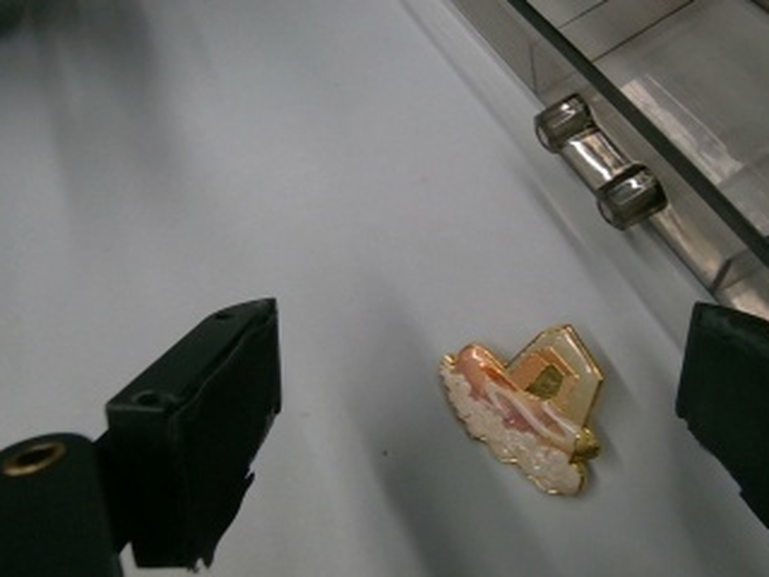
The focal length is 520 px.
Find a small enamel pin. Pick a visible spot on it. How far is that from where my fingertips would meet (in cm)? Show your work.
Where the fingertips would meet: pixel (468, 318), depth ≈ 11.2 cm
Small enamel pin: pixel (522, 402), depth ≈ 10.8 cm
Ahead = object depth - fingertip depth = 10.8 - 11.2 = -0.4 cm
Right of the fingertips ≈ 1.1 cm
Down from the fingertips ≈ 1.7 cm
Straight-line distance = √(ahead² + right² + down²) = √((-0.4)² + 1.1² + 1.7²) = 2.1 cm
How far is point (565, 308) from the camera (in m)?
0.122
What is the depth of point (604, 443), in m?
0.109
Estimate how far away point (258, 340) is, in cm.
7.6
